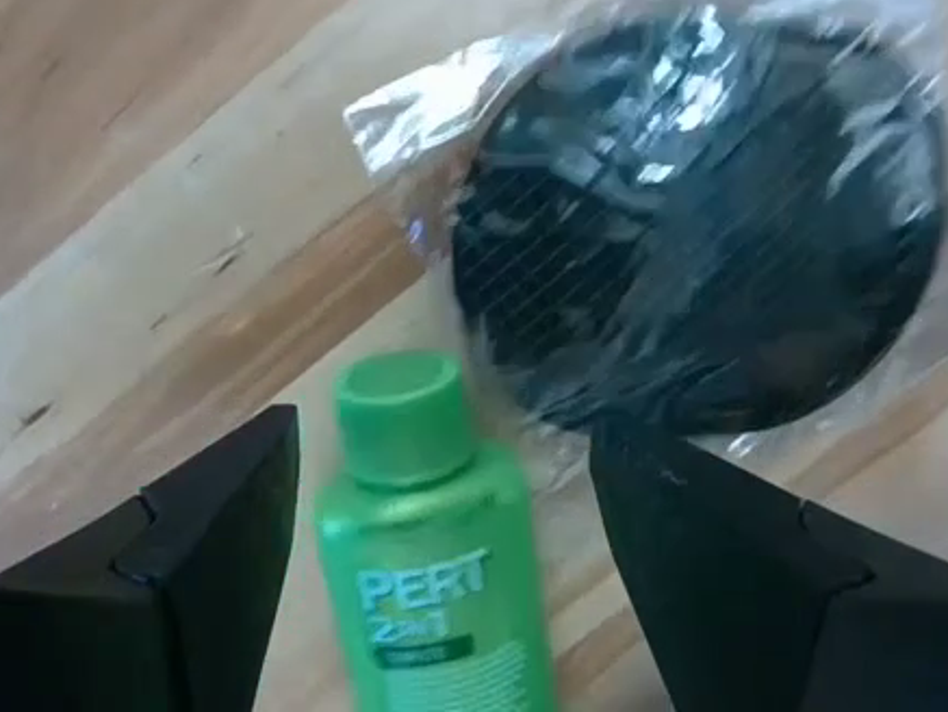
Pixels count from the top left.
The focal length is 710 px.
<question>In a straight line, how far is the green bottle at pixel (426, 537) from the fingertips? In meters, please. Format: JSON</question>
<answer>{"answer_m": 0.015}</answer>
